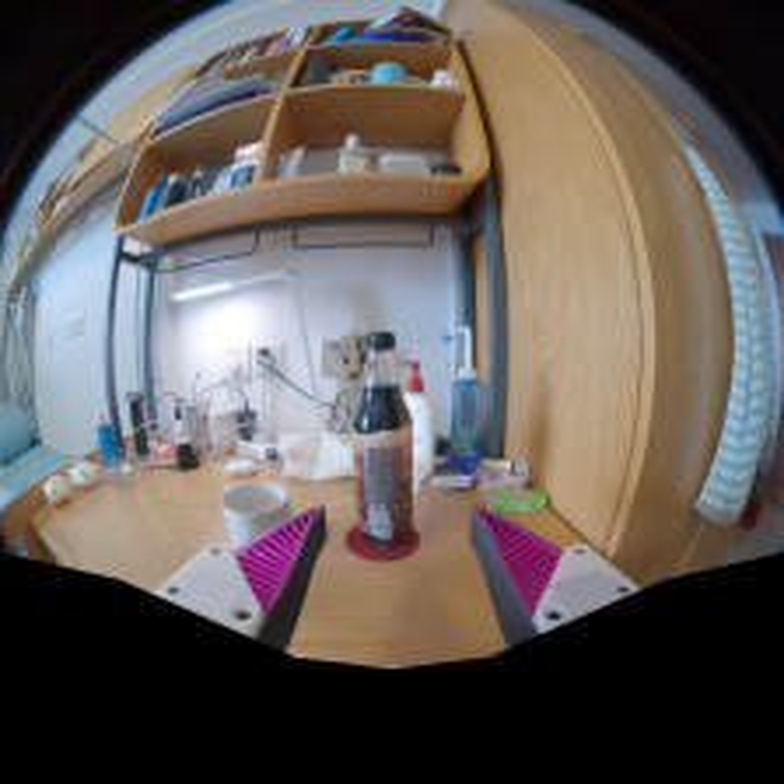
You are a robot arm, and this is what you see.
Farther one, the round red coaster located at (x=358, y=544) or the white cup located at (x=250, y=516)? Use a full sentence. Of the round red coaster located at (x=358, y=544) and the white cup located at (x=250, y=516), the one with the larger depth is the round red coaster.
Judging by the image, how wide do you think the dark bottle located at (x=383, y=425) is, in centimeters? Tell me briefly. The dark bottle located at (x=383, y=425) is roughly 5.7 cm across.
Length of the straight line joining the dark bottle located at (x=383, y=425) and the round red coaster located at (x=358, y=544), in centimeters? Use a full sentence. The estimated distance from the round red coaster located at (x=358, y=544) to the dark bottle located at (x=383, y=425) is 15.4 cm.
